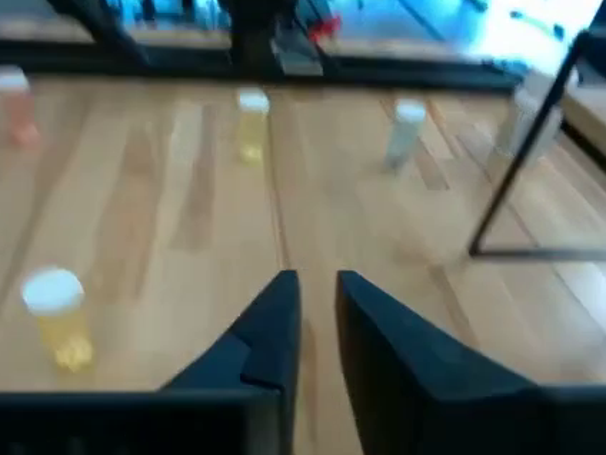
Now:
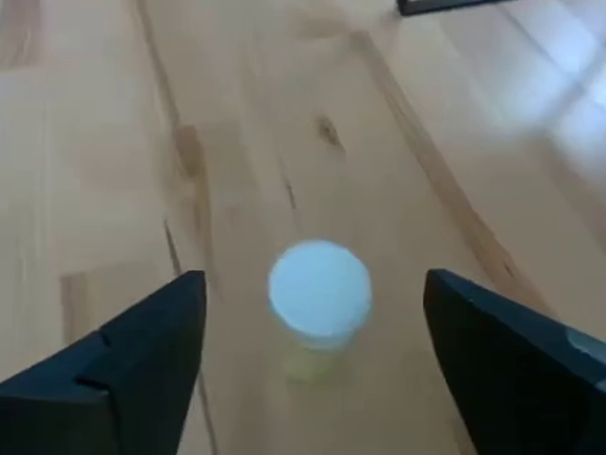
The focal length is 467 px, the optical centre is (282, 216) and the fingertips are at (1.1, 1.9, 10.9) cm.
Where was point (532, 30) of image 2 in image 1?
[575, 289]
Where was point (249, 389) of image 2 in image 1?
out of view
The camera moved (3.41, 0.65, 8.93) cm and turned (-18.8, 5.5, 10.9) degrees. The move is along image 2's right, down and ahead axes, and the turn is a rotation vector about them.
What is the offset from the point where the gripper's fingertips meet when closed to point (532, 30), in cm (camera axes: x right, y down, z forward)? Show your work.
Same point in image 1: (575, 289)
Lens distortion: small
Without the rotation = (575, 289) rotated by (18.8, -5.5, -10.9) degrees = (515, 84)
Shift in y = 84 - 30 = 54 px
Pixels from centre = 84 - 216 = -132 px
Depth = (focal length · move down - pixels from centre · move ahead) / shift = (467 · 0.65 - (-132) · 8.93) / 54 = (303.55 - (-1178.76)) / 54 = 1482.31 / 54 = 27.5 cm
Right of the camera ≈ 15.0 cm
Down from the camera ≈ -11.1 cm
Offset = (right, down, depth) - fingertips = (15.0, -11.1, 27.5) - (1.1, 1.9, 10.9) = (13.9, -13.0, 16.6) cm
Would closing now pinch that exact spot? no
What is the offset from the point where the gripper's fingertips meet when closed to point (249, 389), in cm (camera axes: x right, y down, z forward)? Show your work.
Same point in image 1: out of view, so can't triangulate
Depth ≈ 16.3 cm
Right of the camera = (x - centre x) · depth / focal length = (249 - 282) · 16.3 / 467 = -1.2 cm
Down from the camera = (y - centre y) · depth / focal length = (389 - 216) · 16.3 / 467 = 6.0 cm
Offset = (right, down, depth) - fingertips = (-1.2, 6.0, 16.3) - (1.1, 1.9, 10.9) = (-2.3, 4.1, 5.4) cm
Would closing now pinch that exact spot? no
